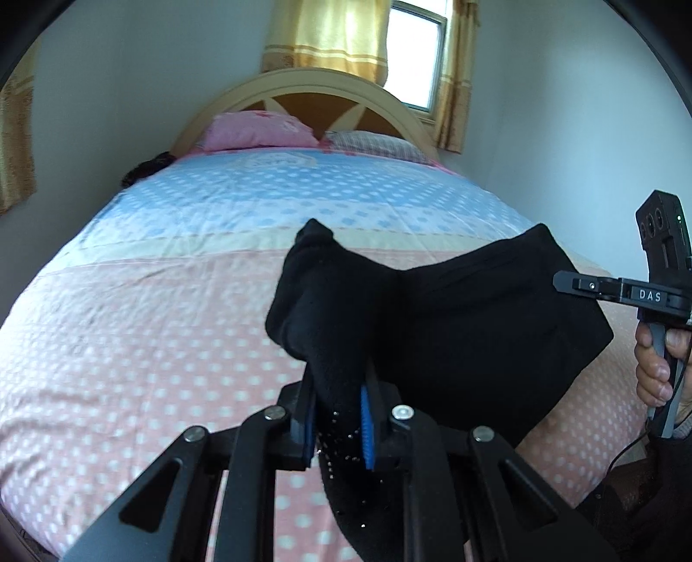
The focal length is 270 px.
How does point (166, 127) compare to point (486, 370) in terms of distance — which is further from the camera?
point (166, 127)

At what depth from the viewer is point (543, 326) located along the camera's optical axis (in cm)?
16.1

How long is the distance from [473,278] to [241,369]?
0.21 m

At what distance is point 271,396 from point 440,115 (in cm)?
208.9

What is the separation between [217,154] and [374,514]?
1.35m

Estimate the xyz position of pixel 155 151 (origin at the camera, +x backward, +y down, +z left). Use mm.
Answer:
(-1332, -1006, 1284)

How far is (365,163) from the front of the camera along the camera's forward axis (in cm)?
104.9

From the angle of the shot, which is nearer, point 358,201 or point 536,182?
point 358,201

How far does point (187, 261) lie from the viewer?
1.092 feet

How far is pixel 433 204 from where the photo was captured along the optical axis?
0.68 meters

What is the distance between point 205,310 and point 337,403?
0.710 ft

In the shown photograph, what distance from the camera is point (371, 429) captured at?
0.252ft

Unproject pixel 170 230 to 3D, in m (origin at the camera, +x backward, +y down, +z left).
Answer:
(-0.403, -0.117, 0.306)

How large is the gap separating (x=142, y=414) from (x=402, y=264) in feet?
1.23

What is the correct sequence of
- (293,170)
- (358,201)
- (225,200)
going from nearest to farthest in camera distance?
1. (225,200)
2. (358,201)
3. (293,170)

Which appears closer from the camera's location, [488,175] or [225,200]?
[225,200]

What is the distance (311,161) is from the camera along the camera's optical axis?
0.96m

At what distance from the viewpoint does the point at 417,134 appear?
1.61 m

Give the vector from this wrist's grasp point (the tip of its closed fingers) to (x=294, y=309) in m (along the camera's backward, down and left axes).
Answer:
(-0.002, -0.027, 0.022)

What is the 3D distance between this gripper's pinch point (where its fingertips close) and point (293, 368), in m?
0.11

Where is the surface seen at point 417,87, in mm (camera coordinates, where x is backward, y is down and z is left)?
(-1512, -1600, -612)

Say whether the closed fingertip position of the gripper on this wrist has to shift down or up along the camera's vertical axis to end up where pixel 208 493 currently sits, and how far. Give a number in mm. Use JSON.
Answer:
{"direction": "down", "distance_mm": 22}

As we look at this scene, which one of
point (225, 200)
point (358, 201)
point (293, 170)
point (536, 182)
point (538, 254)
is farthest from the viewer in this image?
point (536, 182)

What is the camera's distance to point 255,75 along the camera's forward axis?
1.21 meters

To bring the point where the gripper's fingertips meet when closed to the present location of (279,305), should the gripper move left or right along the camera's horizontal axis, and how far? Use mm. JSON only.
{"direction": "left", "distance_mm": 31}

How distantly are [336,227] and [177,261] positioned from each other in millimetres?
269

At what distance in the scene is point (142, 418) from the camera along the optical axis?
6.08 inches
